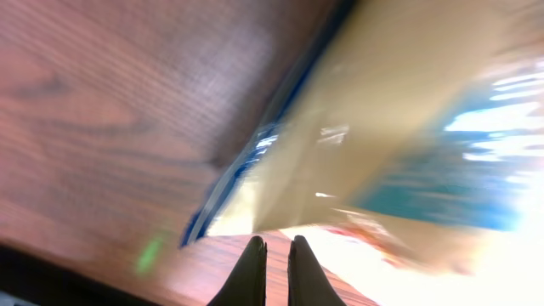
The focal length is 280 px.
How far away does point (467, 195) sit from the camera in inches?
3.76

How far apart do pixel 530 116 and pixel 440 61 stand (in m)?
0.029

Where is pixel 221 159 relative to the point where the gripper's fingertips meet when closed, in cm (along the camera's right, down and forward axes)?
(-1.9, -3.2, 0.9)

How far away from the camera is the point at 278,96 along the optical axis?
8.3 centimetres

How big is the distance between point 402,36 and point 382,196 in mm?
59

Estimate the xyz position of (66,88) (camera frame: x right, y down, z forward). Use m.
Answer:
(-0.073, -0.023, 0.096)

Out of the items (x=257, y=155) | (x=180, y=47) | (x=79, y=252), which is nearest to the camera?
(x=180, y=47)

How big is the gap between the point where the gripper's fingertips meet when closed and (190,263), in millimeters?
98

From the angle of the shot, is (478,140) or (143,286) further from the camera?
(143,286)

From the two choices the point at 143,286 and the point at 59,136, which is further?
the point at 143,286

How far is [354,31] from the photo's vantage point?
0.230 feet

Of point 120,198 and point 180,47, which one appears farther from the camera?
point 120,198

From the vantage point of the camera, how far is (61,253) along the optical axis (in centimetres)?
20.6

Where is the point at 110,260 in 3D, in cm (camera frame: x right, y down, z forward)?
(-11.7, 7.6, 19.6)

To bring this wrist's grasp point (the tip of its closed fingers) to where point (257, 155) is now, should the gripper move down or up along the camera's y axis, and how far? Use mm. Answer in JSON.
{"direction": "up", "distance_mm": 33}

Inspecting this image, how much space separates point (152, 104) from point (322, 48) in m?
0.059

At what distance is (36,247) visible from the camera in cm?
20.8

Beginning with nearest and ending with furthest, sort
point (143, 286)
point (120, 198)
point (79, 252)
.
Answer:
point (120, 198)
point (79, 252)
point (143, 286)

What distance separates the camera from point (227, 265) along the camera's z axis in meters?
0.164

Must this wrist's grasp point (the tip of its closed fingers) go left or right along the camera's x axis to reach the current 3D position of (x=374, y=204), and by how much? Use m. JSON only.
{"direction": "right", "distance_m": 0.041}

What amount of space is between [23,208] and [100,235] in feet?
0.160

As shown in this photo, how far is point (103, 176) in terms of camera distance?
0.420 feet

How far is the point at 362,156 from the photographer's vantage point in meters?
0.095

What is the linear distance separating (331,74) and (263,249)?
0.055m

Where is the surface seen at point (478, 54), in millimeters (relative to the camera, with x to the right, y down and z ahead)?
(50, -24, 67)

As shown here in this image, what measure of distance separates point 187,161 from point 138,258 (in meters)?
0.115

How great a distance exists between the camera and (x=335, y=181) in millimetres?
105
